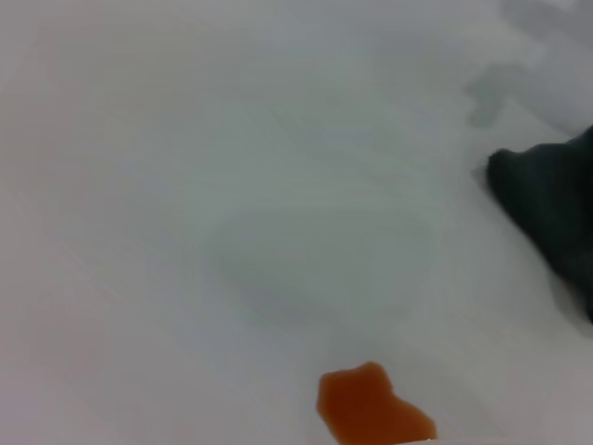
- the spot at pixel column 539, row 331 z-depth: 28.7 cm
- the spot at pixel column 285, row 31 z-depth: 39.3 cm
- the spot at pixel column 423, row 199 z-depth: 32.6 cm
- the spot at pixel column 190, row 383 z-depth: 23.9 cm
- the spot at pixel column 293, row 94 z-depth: 35.7 cm
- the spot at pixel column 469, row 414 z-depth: 25.5 cm
